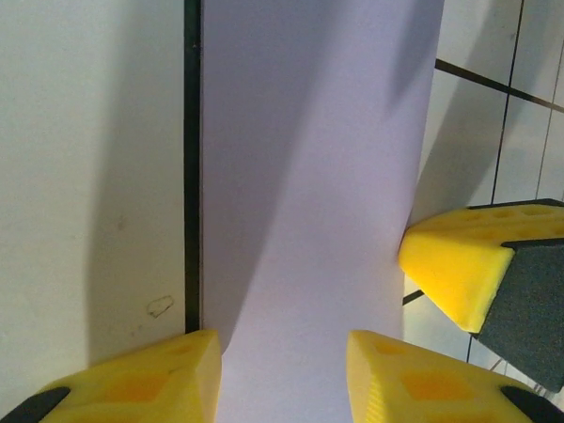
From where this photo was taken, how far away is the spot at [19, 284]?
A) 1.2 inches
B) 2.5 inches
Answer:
B) 2.5 inches
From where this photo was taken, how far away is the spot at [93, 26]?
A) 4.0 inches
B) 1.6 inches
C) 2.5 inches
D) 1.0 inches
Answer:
C) 2.5 inches
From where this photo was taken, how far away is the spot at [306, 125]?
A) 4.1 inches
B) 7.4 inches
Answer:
A) 4.1 inches
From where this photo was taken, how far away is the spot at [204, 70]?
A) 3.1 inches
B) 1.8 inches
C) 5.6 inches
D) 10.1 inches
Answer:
A) 3.1 inches
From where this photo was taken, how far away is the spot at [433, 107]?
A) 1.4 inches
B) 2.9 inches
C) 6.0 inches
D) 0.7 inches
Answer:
C) 6.0 inches
